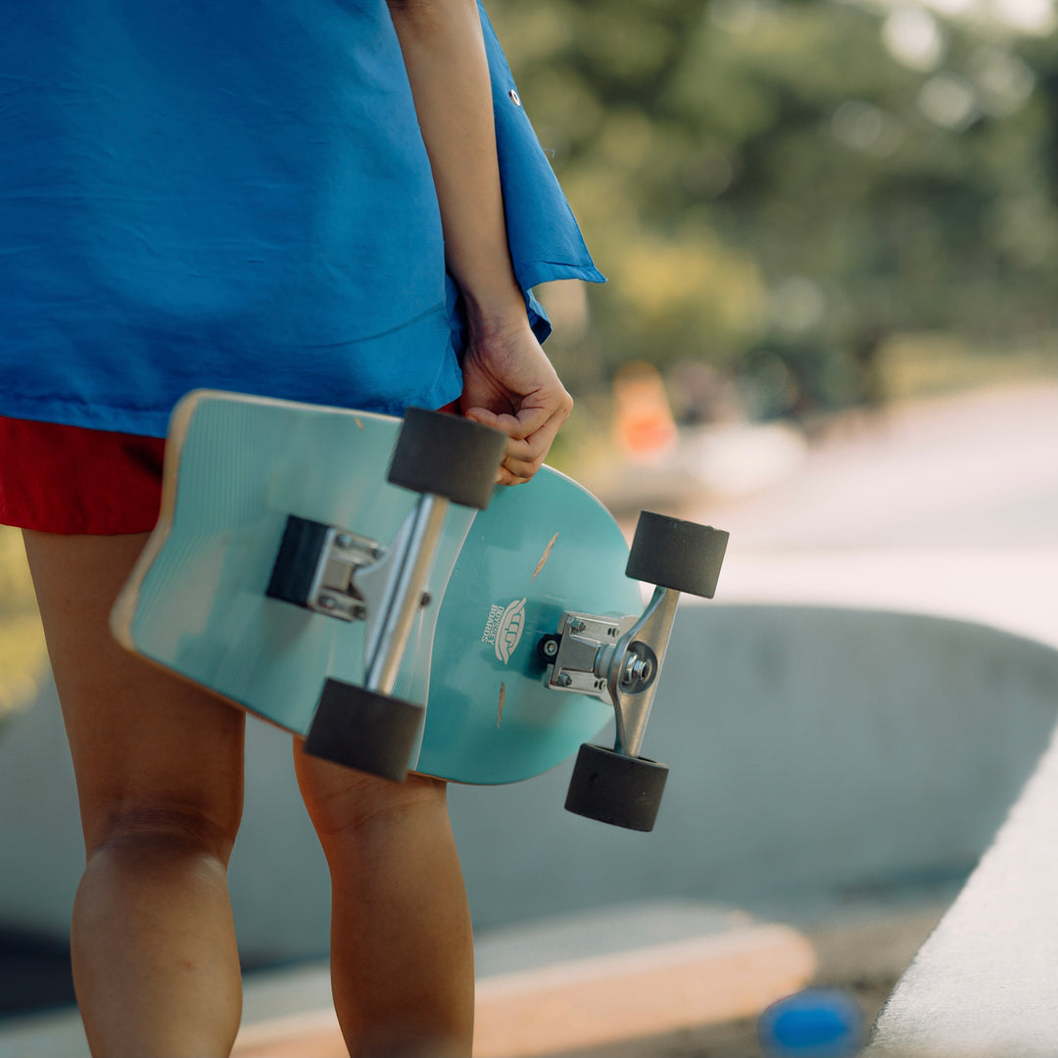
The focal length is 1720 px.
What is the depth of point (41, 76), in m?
1.166
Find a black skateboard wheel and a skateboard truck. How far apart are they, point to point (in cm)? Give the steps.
Black skateboard wheel: pixel (364, 730), depth ~ 112.4 cm
Skateboard truck: pixel (383, 586), depth ~ 116.7 cm
Gap across the image ~ 9.3 cm
Depth gap = 116.7 - 112.4 = 4.3 cm
Straight-line distance = sqrt(gap across the image**2 + depth gap**2) = sqrt(9.3**2 + 4.3**2) = 10.2 cm
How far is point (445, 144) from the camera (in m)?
1.332
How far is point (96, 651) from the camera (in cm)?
123.3
